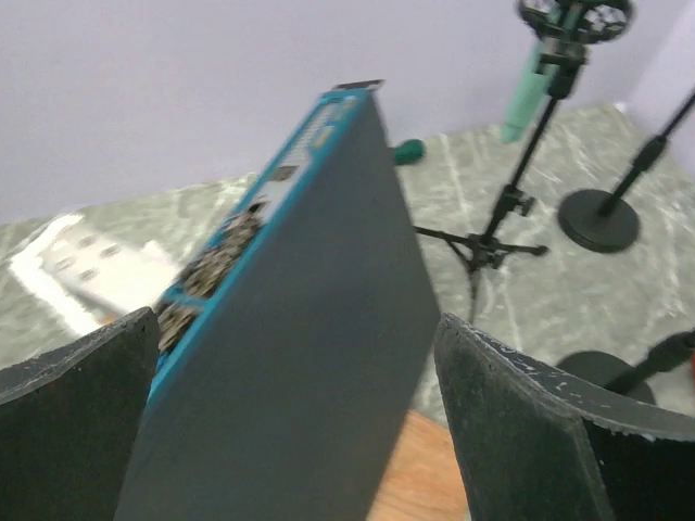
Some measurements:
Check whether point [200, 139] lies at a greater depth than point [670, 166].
no

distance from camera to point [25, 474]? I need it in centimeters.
Estimated at 7.4cm.

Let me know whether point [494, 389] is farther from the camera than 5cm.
yes

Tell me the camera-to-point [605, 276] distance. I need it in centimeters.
63.3cm.

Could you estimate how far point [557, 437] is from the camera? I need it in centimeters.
That's 8.0cm.

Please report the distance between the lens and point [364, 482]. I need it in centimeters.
Roughly 41.5cm.

